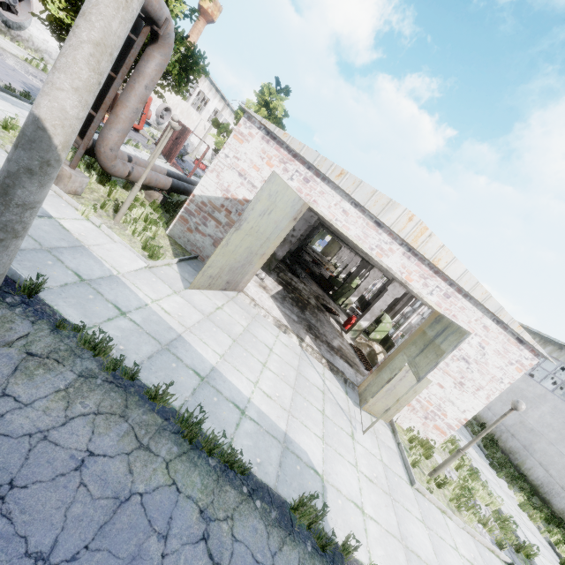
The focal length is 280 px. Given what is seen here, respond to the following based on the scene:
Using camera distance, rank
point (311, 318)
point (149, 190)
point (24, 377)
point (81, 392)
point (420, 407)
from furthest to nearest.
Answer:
1. point (311, 318)
2. point (149, 190)
3. point (420, 407)
4. point (81, 392)
5. point (24, 377)

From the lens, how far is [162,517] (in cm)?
322

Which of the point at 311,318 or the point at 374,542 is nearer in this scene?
the point at 374,542

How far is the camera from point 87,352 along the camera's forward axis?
4281mm

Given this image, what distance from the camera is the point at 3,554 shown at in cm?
229

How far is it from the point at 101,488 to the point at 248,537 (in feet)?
6.44

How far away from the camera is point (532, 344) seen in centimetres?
898

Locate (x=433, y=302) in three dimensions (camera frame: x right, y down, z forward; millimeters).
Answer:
(5028, 664, 9438)

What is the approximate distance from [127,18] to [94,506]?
16.8 feet

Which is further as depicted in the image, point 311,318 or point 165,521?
point 311,318

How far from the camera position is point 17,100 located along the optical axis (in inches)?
443

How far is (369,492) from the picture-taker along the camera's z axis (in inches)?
239

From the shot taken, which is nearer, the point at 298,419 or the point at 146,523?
the point at 146,523

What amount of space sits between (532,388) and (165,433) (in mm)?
24797

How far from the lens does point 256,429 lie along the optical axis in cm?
534

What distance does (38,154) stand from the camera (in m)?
3.25

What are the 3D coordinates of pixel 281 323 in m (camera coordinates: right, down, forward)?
(-0.05, 1.50, 10.34)

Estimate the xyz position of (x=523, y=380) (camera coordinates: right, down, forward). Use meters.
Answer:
(17.36, 7.04, 20.39)

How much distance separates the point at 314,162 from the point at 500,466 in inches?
714

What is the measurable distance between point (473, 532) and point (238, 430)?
7.34 meters

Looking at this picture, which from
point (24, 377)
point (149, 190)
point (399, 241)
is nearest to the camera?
point (24, 377)

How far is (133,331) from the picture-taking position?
5.27 m

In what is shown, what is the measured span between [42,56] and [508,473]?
4162cm
